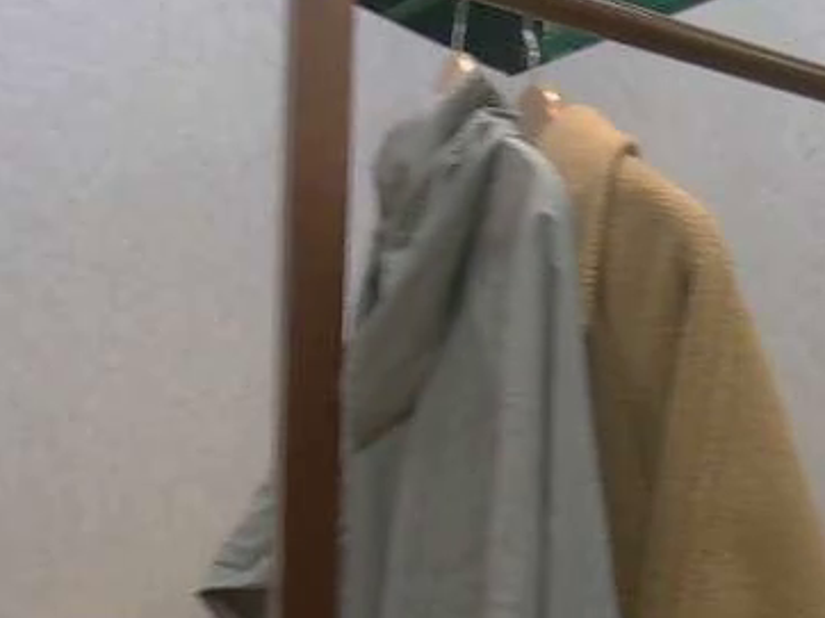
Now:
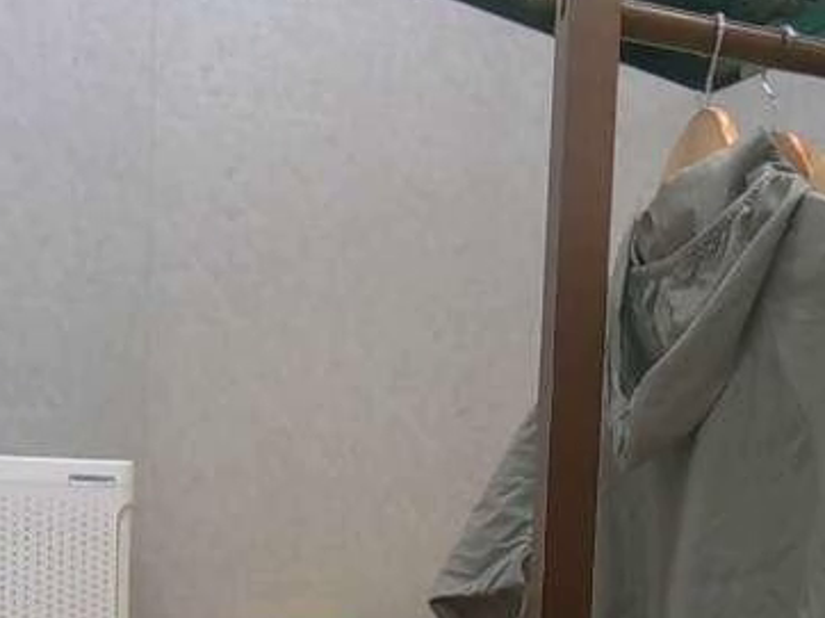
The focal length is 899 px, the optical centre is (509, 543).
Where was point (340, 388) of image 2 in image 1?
[116, 367]
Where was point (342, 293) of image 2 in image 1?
[116, 262]
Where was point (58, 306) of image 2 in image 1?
out of view
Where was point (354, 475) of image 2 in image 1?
[134, 462]
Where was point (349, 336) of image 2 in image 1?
[125, 310]
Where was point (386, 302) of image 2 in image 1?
[166, 274]
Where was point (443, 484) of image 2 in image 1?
[236, 471]
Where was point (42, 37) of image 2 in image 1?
out of view
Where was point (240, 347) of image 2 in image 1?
out of view
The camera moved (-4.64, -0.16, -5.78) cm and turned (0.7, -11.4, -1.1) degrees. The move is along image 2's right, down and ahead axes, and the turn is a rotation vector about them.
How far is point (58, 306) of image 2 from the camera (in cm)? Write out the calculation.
Match in image 1: out of view, so can't triangulate
Estimated depth: about 176.5 cm
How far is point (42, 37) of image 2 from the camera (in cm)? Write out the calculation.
Match in image 1: out of view, so can't triangulate
Estimated depth: about 169.2 cm
